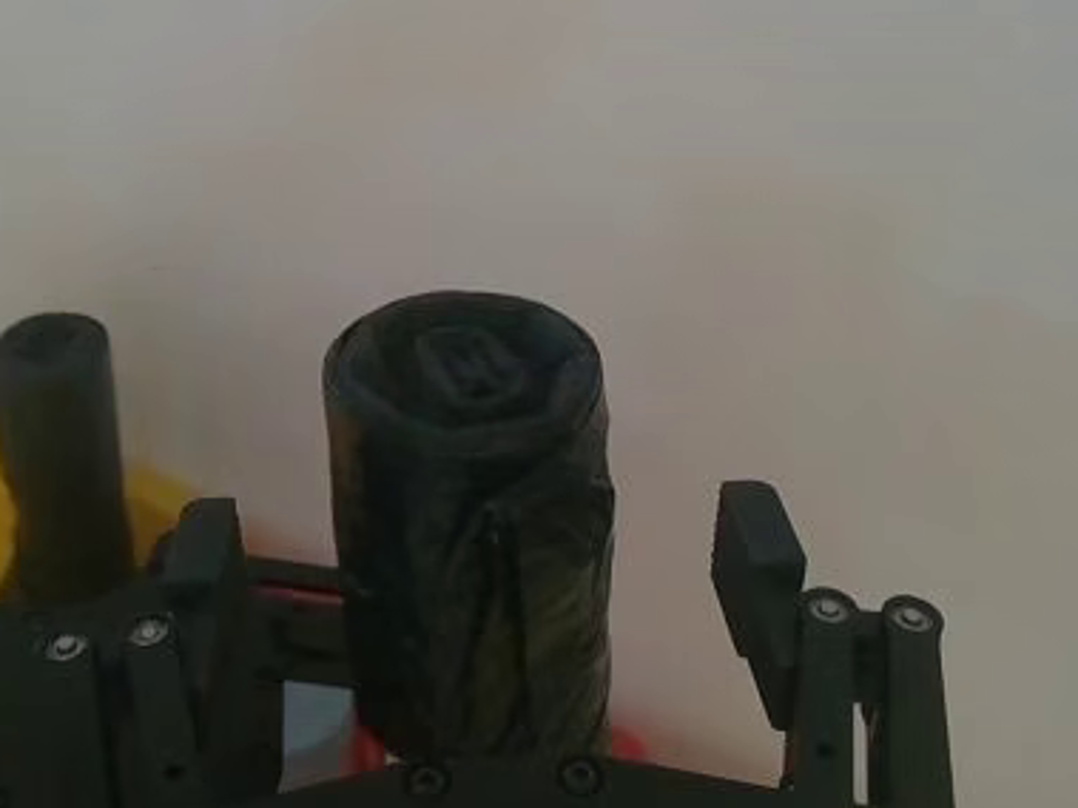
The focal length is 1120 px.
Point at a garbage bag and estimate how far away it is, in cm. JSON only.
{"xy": [46, 371], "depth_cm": 38.6}
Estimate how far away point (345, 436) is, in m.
0.152
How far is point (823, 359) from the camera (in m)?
0.309
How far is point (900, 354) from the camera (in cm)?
29.7
